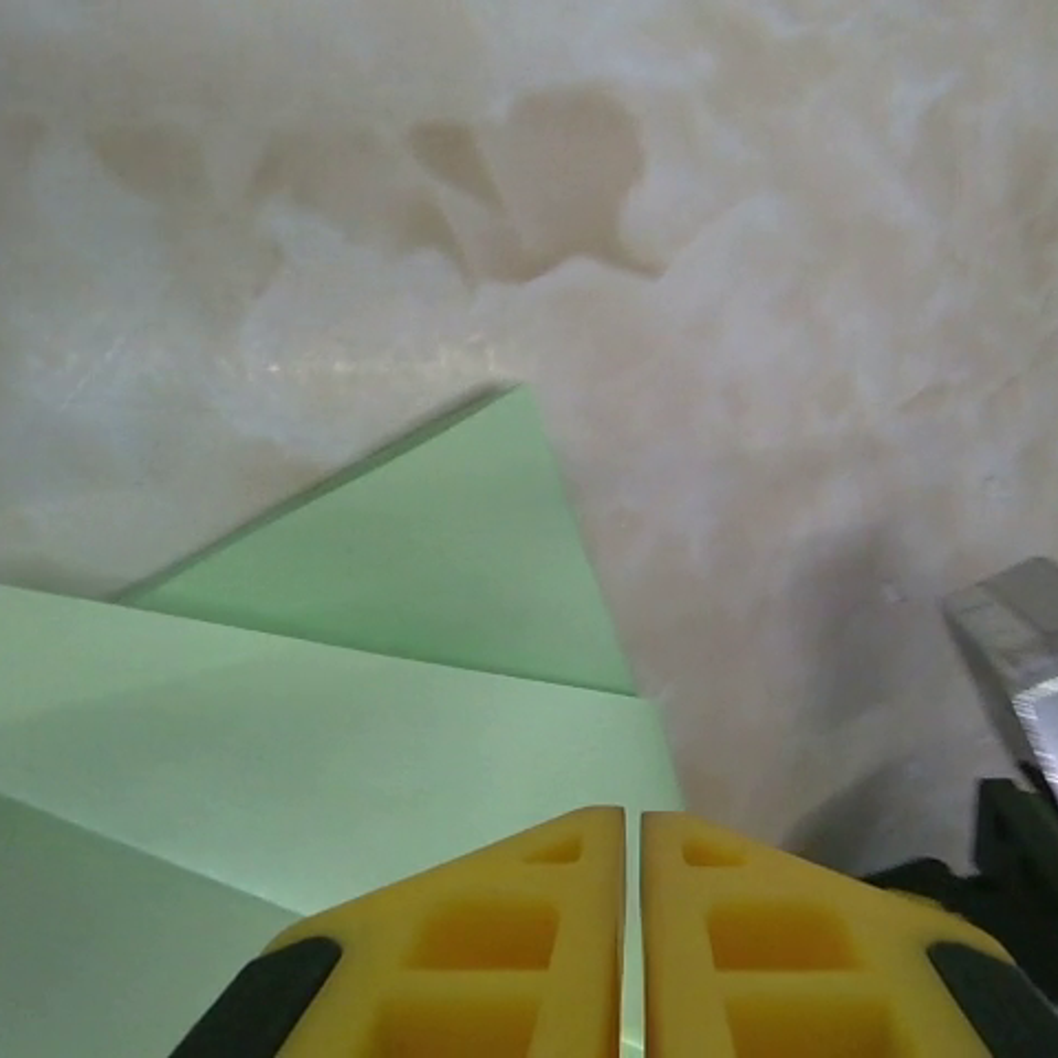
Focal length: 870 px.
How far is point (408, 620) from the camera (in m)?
0.12
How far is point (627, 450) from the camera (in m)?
0.14
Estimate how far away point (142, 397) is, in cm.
9.5
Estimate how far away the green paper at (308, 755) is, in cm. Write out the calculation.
Actual size ~ 3.6 cm
Opposite edges: (282, 904), (328, 646)
Apparent size = sqrt((328 - 282)**2 + (904 - 646)**2) = 262 px
Distance from the camera = focal length * actual size / apparent size = 870 * 3.6 / 262 = 12.0 cm
